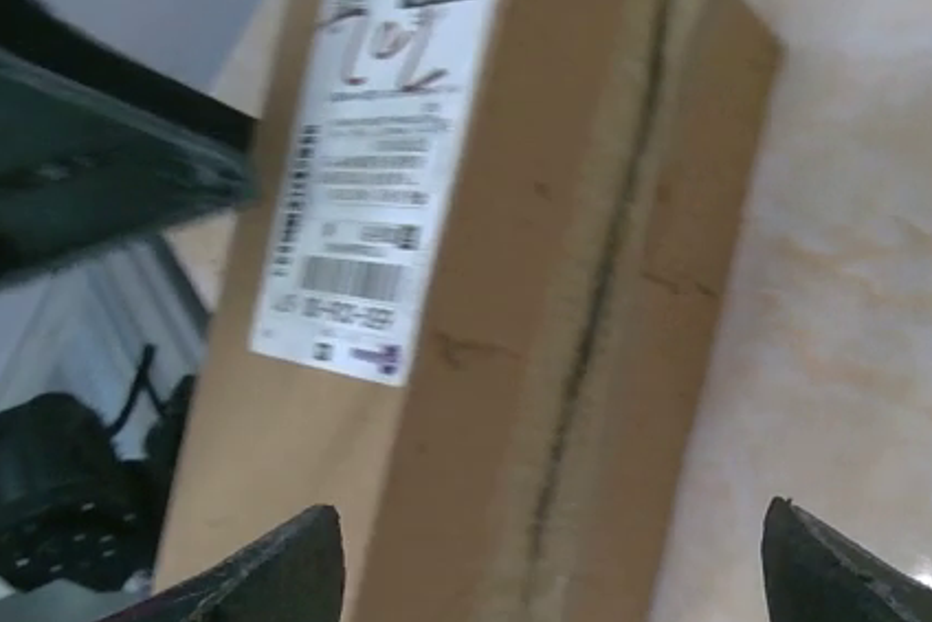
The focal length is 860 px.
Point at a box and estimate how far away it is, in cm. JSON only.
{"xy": [478, 267], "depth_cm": 24.1}
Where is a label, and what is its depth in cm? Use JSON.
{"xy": [409, 5], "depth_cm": 24.9}
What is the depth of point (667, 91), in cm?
29.7
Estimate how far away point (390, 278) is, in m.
0.237
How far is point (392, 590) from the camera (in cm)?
23.7
